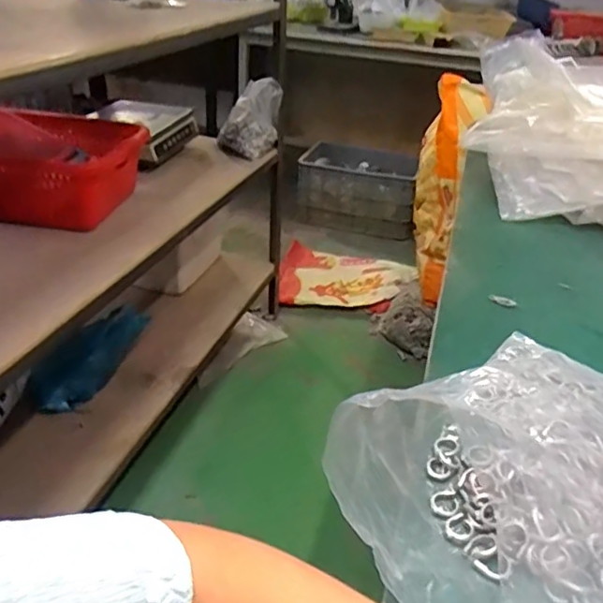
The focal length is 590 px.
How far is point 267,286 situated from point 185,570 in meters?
1.584

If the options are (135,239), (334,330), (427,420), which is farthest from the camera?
(334,330)

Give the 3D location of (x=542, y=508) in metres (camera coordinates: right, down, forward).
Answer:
(0.193, 0.166, 0.470)

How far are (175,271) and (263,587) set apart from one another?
138.8 centimetres

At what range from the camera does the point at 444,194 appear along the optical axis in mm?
1690

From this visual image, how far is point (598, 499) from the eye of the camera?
483 millimetres

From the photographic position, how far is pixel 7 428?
1256 millimetres

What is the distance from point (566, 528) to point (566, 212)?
0.687m

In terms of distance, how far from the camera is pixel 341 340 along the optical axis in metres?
1.935

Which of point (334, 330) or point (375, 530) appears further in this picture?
point (334, 330)

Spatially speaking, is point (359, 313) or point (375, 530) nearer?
point (375, 530)

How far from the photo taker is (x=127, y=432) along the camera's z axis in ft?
4.075

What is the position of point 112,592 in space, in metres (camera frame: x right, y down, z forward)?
(-0.081, 0.125, 0.251)

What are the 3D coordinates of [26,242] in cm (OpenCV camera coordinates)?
(-53.6, -11.6, 114.3)

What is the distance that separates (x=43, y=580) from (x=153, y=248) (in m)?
0.927

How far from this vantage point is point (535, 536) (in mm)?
457

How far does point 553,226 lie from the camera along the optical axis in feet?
3.298

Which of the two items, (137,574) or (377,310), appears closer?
(137,574)

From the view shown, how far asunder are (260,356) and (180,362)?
1.334 ft

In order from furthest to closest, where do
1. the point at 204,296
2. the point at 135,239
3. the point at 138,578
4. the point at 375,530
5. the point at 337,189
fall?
the point at 337,189
the point at 204,296
the point at 135,239
the point at 375,530
the point at 138,578

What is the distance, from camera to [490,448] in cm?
53.6

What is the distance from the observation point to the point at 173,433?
5.248ft

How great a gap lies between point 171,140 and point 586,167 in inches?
38.26
